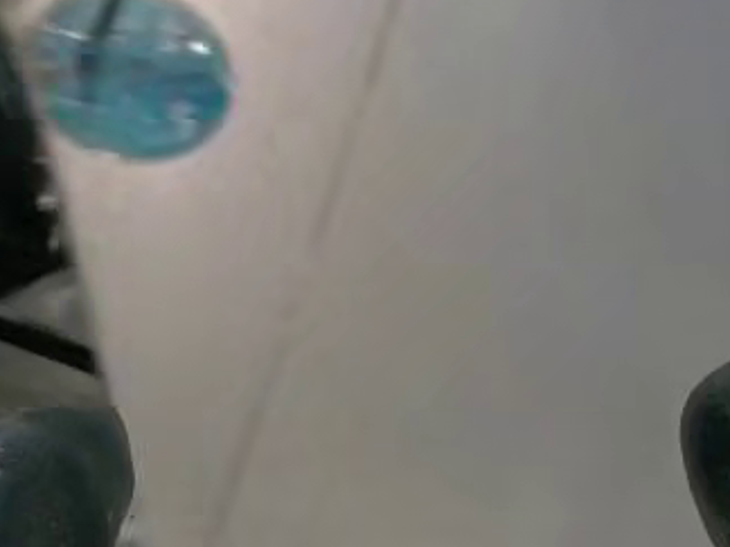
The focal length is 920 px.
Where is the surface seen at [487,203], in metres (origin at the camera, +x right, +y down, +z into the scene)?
(0.041, -0.023, 0.310)

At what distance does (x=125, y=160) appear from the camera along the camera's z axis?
363 mm

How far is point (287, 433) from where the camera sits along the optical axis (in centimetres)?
38.5

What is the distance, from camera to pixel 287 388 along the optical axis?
36.9 cm

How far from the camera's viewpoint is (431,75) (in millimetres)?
346

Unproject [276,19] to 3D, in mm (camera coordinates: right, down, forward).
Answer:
(-32, -90, 336)

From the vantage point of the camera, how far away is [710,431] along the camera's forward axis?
97 millimetres

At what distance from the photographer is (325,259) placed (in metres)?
0.377

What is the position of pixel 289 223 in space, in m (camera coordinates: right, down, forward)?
(-0.031, -0.019, 0.377)

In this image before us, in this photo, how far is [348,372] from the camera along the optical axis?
360mm

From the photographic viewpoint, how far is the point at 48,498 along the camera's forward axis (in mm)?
76

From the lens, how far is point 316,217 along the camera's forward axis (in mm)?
373
